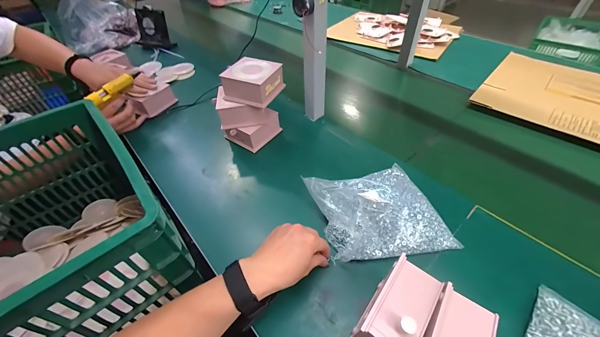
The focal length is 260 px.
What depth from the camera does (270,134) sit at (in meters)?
0.64

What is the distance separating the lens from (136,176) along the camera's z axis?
14.79 inches

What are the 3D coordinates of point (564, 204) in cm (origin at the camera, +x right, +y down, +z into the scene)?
(48.5, 6.6, 47.1)

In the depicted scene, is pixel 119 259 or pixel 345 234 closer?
pixel 119 259

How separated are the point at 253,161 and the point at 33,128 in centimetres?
45.3

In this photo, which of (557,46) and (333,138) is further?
(557,46)

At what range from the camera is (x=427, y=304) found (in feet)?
0.96

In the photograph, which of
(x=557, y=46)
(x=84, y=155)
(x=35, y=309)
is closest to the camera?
(x=35, y=309)

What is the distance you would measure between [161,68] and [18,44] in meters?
0.39

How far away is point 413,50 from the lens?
2.793ft

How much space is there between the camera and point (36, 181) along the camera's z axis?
593 millimetres

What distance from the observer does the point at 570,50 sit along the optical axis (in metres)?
1.76

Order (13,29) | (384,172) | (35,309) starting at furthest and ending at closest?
(13,29), (384,172), (35,309)

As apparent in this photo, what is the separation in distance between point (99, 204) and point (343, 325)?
692 millimetres

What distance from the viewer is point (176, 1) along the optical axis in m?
1.89

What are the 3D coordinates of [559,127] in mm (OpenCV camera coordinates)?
(634, -100, 627)

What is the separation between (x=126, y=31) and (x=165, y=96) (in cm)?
72.4

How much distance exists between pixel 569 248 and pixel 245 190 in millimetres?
609

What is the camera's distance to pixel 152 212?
331 millimetres

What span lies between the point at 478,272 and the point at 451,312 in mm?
170

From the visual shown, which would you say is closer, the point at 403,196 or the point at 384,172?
the point at 403,196

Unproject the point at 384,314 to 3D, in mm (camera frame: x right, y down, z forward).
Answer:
(93, 162, 285)

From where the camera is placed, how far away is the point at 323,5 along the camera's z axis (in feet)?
1.68
